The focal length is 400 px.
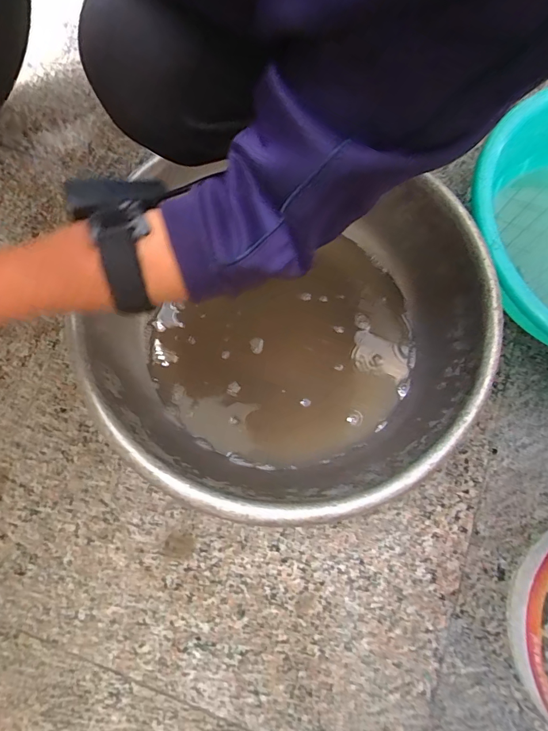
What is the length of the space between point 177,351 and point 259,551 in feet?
0.75

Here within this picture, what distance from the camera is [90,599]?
398 mm

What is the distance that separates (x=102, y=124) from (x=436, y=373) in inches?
21.34

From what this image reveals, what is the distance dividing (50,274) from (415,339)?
1.123ft

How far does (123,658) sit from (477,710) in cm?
34.5

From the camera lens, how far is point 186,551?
1.349 feet

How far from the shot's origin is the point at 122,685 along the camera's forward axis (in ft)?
1.24

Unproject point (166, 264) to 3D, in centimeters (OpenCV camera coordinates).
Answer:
(-6.9, -6.5, 25.4)

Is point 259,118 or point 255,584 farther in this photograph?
point 255,584

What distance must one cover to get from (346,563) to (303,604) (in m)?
0.06

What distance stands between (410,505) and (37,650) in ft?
1.31

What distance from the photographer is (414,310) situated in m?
0.43

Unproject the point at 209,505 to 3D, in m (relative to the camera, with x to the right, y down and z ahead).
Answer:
(-0.048, 0.104, 0.294)

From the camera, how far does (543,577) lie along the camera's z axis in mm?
373

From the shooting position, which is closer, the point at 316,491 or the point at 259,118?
the point at 259,118

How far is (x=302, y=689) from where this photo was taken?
14.98 inches

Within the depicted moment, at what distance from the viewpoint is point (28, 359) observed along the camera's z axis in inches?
18.04

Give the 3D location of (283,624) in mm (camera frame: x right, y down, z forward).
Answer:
(9, 258, 395)

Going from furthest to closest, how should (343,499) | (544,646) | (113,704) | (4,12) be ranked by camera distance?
1. (4,12)
2. (113,704)
3. (544,646)
4. (343,499)

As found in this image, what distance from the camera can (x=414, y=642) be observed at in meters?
0.39

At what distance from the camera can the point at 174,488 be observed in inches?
11.70

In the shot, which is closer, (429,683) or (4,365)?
(429,683)

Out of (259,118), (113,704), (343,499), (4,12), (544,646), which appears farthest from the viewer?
(4,12)
